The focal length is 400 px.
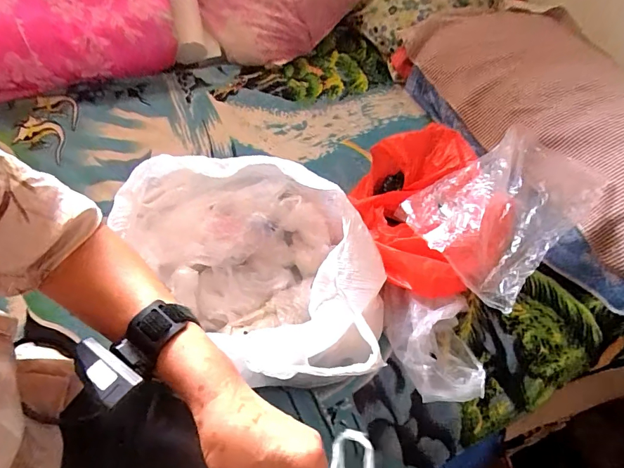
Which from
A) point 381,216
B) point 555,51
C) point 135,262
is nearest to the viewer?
point 135,262

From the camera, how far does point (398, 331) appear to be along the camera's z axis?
1.836 feet

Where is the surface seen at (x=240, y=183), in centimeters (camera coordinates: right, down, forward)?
(-10.6, -7.5, 60.5)

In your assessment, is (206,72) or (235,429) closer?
(235,429)

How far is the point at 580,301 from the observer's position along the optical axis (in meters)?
0.63

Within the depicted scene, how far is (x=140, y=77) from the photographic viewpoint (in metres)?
0.83

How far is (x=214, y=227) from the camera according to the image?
59.2cm

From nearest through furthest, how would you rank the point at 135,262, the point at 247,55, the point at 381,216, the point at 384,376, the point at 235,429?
1. the point at 235,429
2. the point at 135,262
3. the point at 384,376
4. the point at 381,216
5. the point at 247,55

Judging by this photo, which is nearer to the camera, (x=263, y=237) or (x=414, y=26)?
(x=263, y=237)

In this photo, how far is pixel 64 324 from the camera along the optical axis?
0.56 meters

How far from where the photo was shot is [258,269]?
634mm

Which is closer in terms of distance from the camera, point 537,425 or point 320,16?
point 537,425

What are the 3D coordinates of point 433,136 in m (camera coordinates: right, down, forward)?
(0.211, -0.168, 0.699)

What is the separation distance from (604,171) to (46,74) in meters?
0.98

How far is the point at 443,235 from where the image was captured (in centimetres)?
55.5

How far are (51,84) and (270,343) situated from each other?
0.69 meters

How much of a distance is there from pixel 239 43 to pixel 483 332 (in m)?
0.78

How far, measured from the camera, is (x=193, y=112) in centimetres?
82.2

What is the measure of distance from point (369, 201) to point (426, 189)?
0.10 metres

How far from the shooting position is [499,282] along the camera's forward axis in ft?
1.77

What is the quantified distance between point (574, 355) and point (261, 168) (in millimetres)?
538

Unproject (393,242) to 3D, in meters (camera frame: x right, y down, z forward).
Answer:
(0.121, 0.013, 0.598)

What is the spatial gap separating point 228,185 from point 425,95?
1.573 feet
